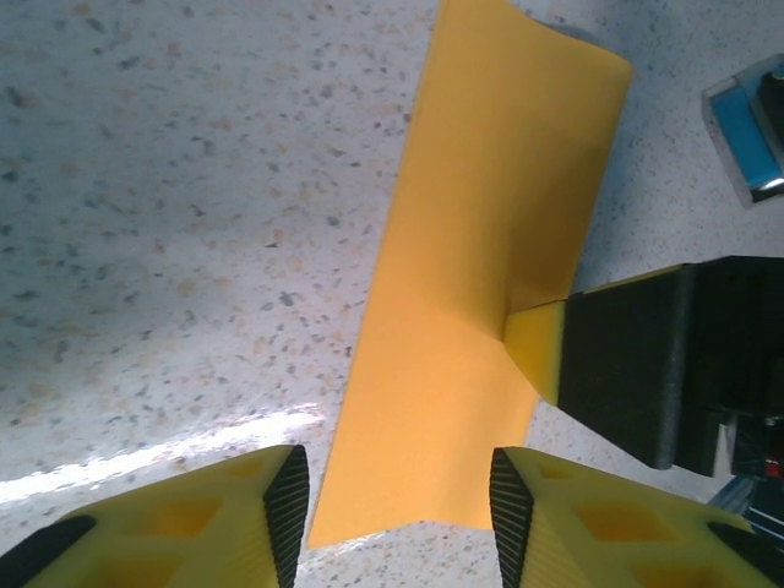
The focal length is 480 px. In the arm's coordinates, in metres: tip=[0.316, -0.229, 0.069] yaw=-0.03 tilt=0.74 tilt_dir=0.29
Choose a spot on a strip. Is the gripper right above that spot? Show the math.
Strip: at (478, 245)
Spot straight below the gripper: (266, 373)
Gap right in the picture ≈ 0.088 m
Gap up in the picture ≈ 0.028 m
Picture right, in the arm's axes = (cos(yaw), sin(yaw)) = (cos(-0.03), sin(-0.03)) = (1.000, -0.030)
Picture up, in the arm's axes = (-sin(yaw), cos(yaw)) = (0.030, 1.000)
Move = gap right × picture right + gap up × picture up = 0.088 × (1.000, -0.030) + 0.028 × (0.030, 1.000) = (0.089, 0.025) m
Target = tip + move = (0.316, -0.229) + (0.089, 0.025) = (0.405, -0.204) m
Distance to move = √(0.089² + 0.025²) = 0.092 m
Lined up (within 0.02 m)? 0.092 ≥ 0.02, so no
